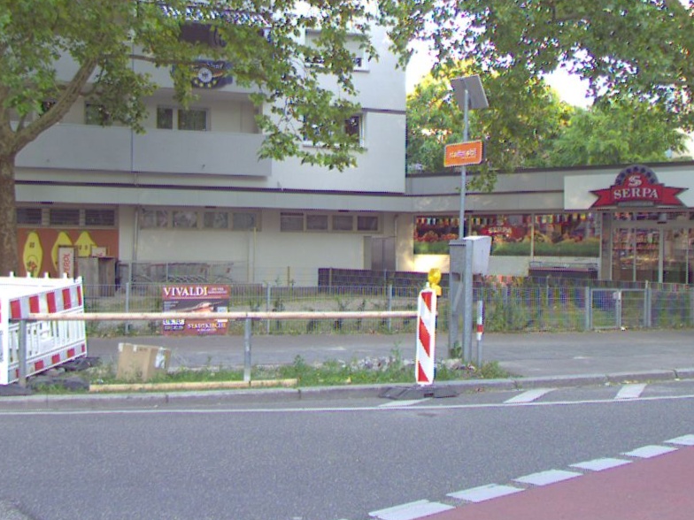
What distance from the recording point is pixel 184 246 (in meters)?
29.6

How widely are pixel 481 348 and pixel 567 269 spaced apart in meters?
15.8

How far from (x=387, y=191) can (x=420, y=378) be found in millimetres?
20433

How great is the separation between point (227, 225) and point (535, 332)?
15.7m

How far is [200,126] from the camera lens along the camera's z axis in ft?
103

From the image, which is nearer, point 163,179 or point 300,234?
point 163,179

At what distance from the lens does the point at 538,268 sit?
2947 cm

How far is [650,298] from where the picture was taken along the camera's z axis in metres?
19.3

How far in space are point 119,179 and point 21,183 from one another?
379cm

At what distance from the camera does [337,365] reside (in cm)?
1107

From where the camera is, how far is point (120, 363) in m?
10.1

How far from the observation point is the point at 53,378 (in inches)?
367

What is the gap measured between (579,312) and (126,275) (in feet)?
46.3

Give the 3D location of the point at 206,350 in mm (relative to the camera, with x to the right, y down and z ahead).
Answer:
(-2118, 1311, 13095)

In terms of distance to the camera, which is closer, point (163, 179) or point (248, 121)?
point (163, 179)

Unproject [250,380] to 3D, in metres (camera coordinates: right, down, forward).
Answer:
(-1.11, 1.32, 9.95)

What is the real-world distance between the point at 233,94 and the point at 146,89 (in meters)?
5.68

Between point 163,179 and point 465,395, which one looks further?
point 163,179

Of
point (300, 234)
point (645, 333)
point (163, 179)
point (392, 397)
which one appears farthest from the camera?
point (300, 234)

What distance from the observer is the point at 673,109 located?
28397mm

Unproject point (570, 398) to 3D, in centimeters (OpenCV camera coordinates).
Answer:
(241, 146, 995)

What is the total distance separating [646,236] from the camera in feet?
116

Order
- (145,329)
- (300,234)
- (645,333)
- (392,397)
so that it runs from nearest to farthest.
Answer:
(392,397), (145,329), (645,333), (300,234)
